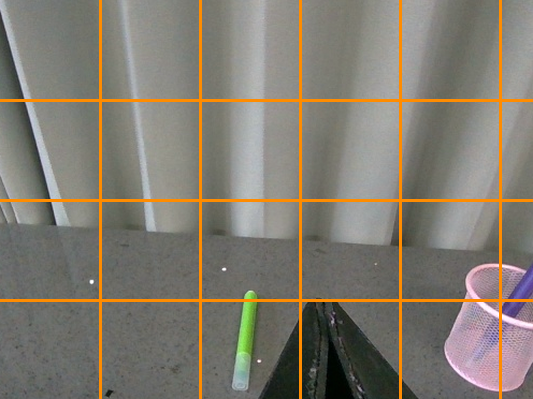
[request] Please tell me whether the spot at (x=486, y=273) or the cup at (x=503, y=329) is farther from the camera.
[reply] The spot at (x=486, y=273).
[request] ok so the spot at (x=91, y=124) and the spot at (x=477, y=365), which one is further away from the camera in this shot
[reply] The spot at (x=91, y=124).
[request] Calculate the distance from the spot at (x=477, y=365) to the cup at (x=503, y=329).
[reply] About 2.2 inches.
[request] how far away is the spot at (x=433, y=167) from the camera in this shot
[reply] About 24.3 inches.
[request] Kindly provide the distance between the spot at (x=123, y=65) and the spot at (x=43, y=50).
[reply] About 3.5 inches.
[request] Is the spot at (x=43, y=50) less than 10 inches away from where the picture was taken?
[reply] No.
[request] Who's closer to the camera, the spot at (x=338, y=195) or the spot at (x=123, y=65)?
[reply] The spot at (x=123, y=65).
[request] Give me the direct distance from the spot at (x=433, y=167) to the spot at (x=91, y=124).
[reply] About 19.0 inches.
